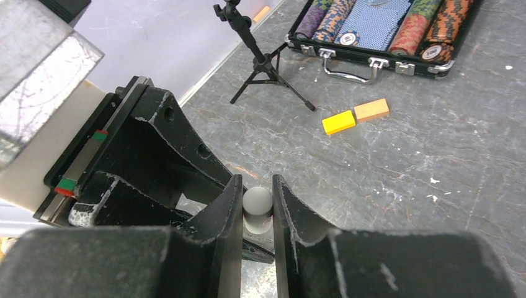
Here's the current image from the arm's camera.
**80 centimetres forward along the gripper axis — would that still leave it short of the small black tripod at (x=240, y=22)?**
No.

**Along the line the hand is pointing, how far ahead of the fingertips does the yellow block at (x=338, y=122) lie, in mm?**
240 millimetres.

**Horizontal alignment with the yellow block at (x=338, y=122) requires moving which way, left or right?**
Right.

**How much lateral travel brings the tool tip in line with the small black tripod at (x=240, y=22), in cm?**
3.2 centimetres to the left.

